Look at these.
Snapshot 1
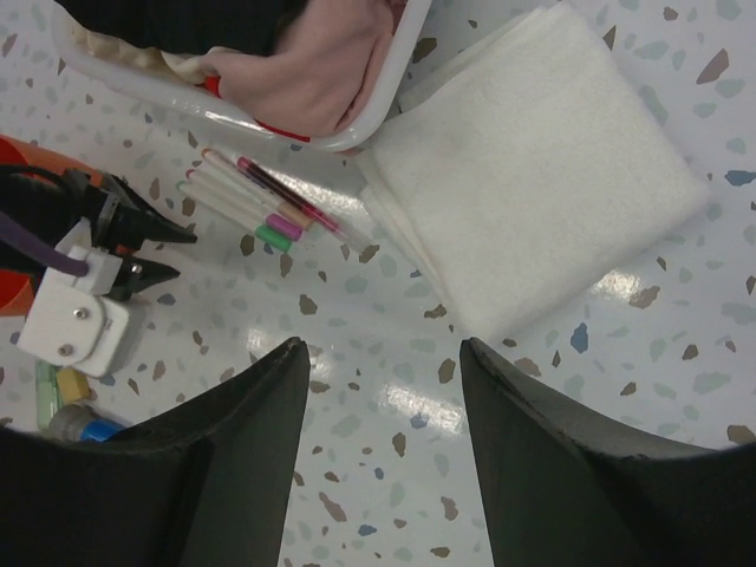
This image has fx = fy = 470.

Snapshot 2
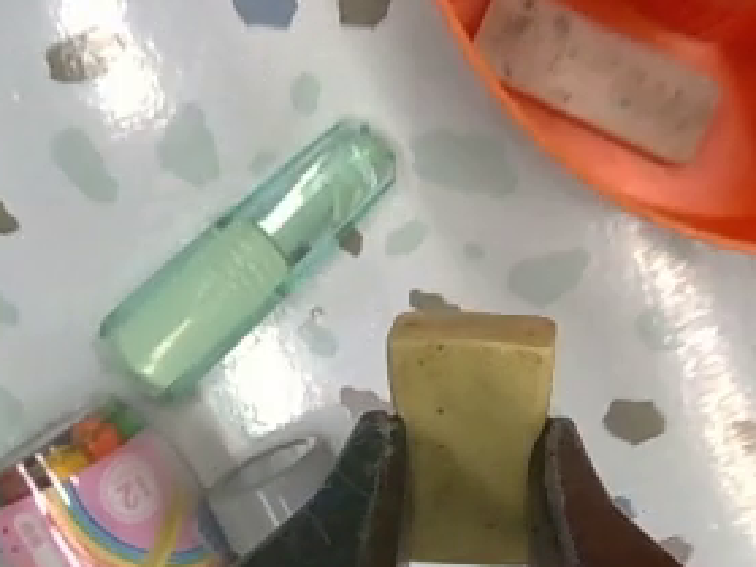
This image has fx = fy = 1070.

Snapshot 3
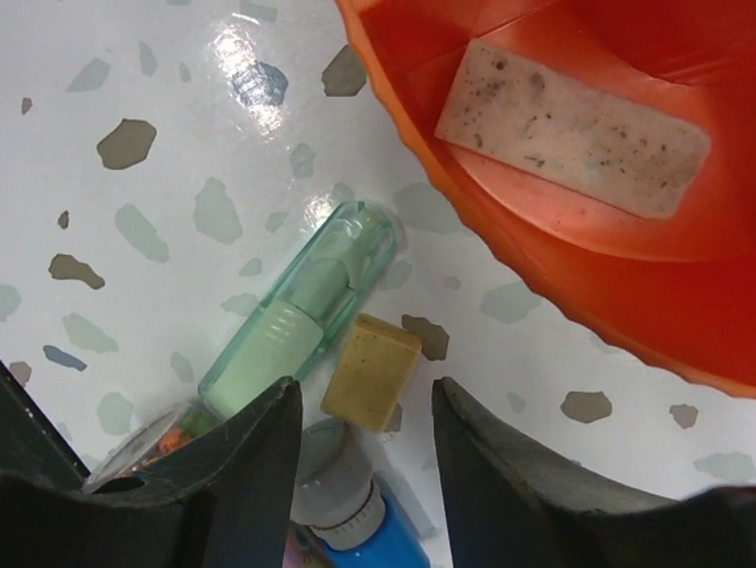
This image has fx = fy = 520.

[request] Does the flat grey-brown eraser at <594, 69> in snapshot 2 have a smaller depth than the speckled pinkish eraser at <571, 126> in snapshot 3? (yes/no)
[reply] No
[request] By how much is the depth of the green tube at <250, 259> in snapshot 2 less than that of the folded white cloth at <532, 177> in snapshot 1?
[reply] 2.5 inches
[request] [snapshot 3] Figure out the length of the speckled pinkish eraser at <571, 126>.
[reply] 2.1 inches
